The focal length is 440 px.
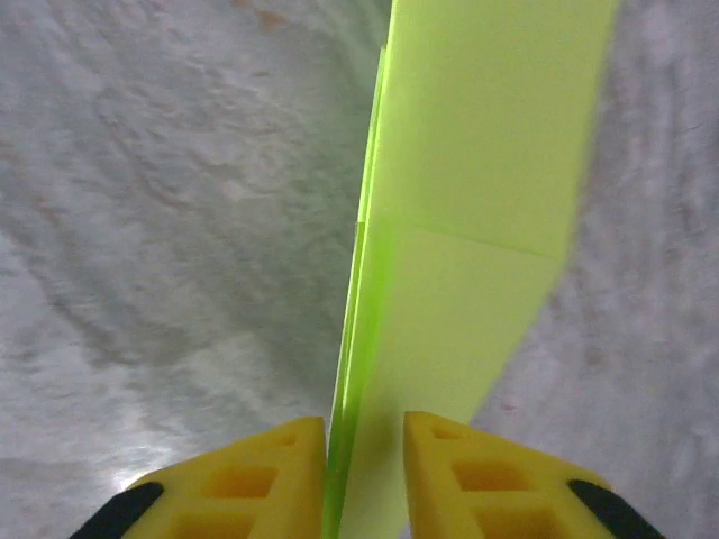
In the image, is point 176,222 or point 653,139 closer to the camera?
point 176,222

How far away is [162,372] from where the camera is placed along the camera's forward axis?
0.105 meters

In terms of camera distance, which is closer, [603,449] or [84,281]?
[84,281]

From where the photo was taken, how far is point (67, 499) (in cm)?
10.2

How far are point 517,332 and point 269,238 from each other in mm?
100

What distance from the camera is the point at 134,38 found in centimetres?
8.7

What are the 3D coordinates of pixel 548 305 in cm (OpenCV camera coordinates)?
(7.1, 1.4, 16.6)

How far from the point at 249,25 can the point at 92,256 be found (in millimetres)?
61

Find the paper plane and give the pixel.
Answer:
(483,168)

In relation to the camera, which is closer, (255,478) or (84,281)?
(255,478)

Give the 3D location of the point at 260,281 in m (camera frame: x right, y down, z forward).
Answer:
(-0.026, 0.003, 0.111)

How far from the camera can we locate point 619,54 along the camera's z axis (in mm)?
152

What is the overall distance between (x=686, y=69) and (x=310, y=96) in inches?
6.25

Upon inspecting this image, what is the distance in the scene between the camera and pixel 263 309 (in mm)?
113

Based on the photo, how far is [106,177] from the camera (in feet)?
0.296

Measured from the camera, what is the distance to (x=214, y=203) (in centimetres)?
10.1

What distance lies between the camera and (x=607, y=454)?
0.704 ft

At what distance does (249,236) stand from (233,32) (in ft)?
0.149
